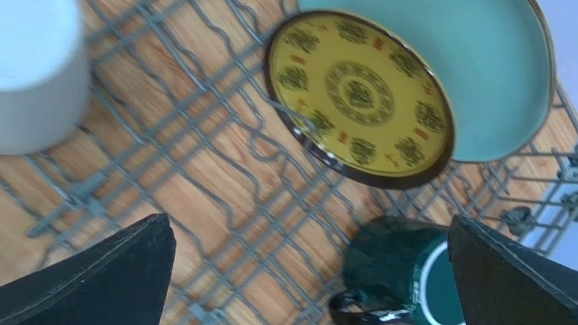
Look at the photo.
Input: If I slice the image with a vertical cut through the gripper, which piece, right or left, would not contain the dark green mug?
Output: left
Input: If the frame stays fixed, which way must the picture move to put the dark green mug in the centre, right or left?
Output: left
